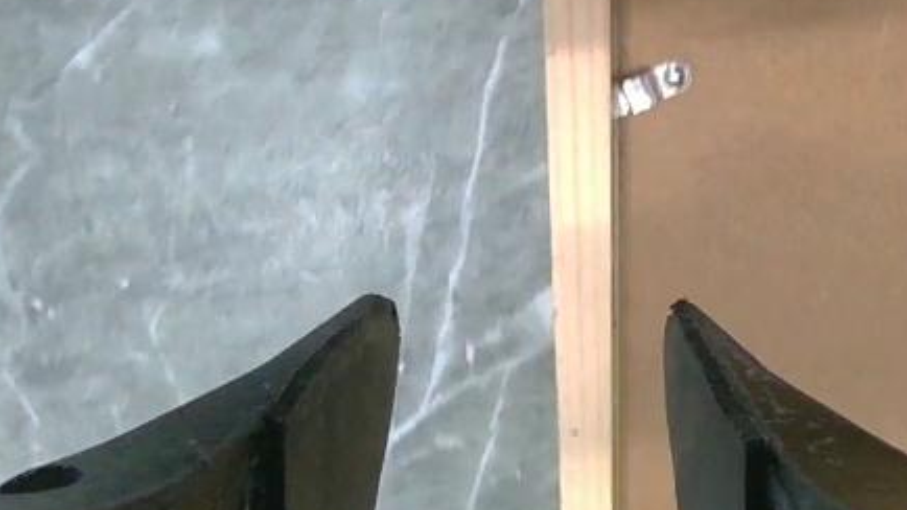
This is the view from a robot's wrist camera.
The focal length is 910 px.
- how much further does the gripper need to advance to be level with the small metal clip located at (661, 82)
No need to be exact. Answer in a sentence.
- Projected onto the approach axis, the distance from the fingertips to the small metal clip located at (661, 82) comes to 76 mm.
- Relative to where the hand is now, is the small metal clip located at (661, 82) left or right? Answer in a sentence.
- To bring the tool in line with the small metal clip located at (661, 82), nudge it right.
